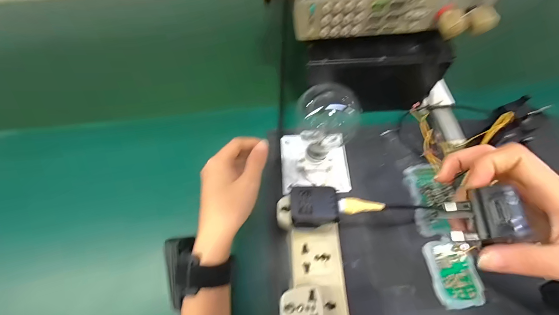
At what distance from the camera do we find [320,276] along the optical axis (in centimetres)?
26.0

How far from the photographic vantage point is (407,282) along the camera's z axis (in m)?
0.283

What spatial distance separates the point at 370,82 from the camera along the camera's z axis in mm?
432

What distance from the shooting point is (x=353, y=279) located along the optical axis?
0.286 meters

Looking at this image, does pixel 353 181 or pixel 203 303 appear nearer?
pixel 203 303

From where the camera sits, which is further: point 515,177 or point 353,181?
point 353,181

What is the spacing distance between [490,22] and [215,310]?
0.393 metres

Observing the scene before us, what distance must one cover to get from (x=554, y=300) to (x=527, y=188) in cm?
11.5

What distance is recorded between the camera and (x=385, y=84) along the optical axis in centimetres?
42.0

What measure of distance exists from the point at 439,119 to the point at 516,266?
25.0cm

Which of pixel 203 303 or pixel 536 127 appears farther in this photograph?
pixel 536 127

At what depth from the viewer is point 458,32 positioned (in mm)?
260

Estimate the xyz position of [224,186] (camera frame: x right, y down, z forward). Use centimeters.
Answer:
(-5.3, 2.8, 24.1)

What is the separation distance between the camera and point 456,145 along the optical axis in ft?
1.100

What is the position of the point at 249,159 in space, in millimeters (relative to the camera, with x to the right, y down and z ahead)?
(-32, 3, 268)

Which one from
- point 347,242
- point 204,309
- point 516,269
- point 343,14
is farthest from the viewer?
point 347,242

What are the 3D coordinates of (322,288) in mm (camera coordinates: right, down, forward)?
(44, 134, 255)

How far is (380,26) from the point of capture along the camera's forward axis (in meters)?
0.280

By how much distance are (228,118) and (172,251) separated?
2.080ft

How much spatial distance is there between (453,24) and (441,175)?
0.171 meters

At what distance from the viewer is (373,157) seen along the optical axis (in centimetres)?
35.7

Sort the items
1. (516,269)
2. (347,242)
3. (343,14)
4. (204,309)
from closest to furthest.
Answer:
(516,269) < (204,309) < (343,14) < (347,242)

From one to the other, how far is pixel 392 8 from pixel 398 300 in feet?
1.040
